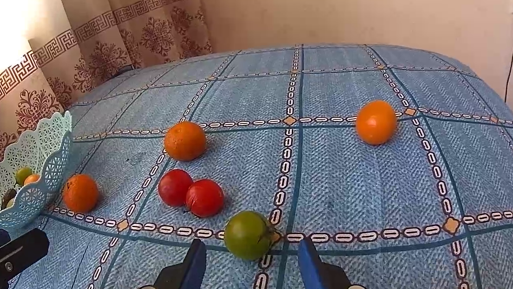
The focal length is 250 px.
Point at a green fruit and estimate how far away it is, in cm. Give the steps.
Location: (248, 234)
Opposite edges: (224, 229), (272, 240)
Size in pixels = √((272 − 224)² + (240 − 229)²) = 49 px
Physical size ≈ 2.8 cm
Depth = focal length × physical size ÷ size in pixels = 250 × 2.8 ÷ 49 = 14.3 cm
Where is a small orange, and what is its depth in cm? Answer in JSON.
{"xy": [80, 192], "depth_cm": 19.2}
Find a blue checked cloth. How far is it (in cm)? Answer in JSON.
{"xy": [455, 212], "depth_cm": 13.0}
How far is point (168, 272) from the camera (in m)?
0.088
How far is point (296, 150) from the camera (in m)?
0.213
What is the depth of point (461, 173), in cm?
14.9
